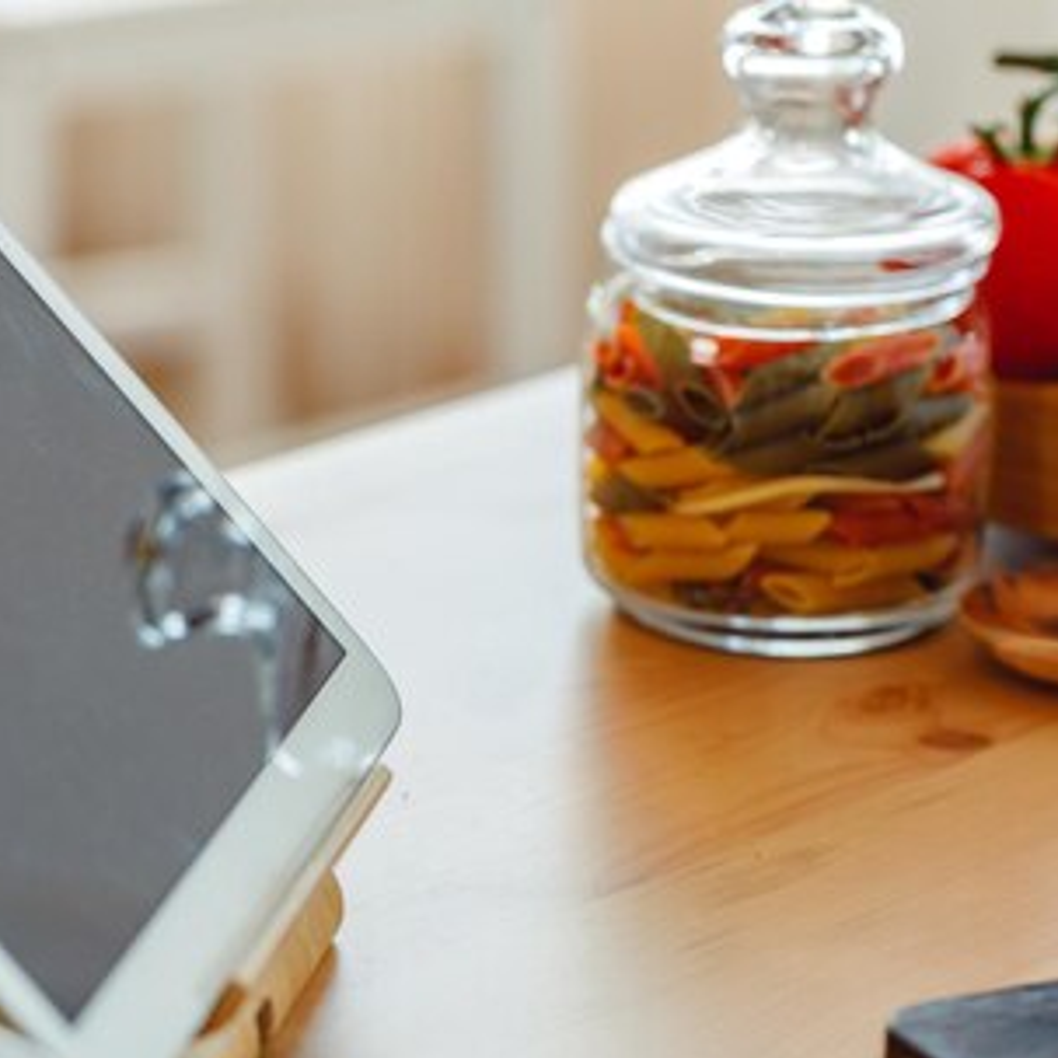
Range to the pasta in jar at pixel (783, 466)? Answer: That's 1.48 m.
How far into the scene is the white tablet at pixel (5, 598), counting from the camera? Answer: Approximately 1.19 m.
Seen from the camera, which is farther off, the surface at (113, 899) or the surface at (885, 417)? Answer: the surface at (885, 417)
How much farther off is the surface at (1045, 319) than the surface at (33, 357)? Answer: About 0.34 m further away.
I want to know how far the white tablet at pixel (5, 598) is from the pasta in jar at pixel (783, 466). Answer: About 0.35 m.
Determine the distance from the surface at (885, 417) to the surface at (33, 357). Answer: Close to 0.32 m.
